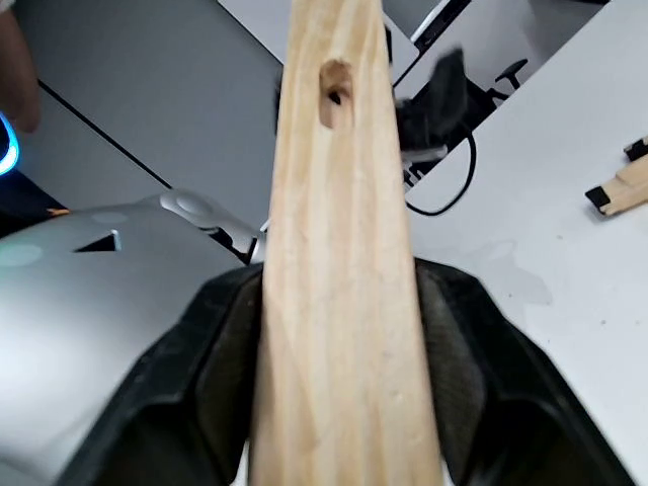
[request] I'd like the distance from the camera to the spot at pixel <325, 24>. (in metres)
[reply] 0.111
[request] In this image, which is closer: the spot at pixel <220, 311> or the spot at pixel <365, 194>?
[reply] spot at pixel <220, 311>
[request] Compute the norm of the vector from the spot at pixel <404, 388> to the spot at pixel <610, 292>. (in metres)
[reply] 0.240
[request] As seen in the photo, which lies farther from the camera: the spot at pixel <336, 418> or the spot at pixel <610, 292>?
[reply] spot at pixel <610, 292>
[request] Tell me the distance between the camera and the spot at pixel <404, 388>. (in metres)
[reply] 0.067
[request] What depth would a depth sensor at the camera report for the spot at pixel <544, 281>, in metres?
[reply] 0.270
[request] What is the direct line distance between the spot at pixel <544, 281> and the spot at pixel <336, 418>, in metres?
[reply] 0.276
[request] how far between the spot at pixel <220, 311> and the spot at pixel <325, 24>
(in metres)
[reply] 0.109
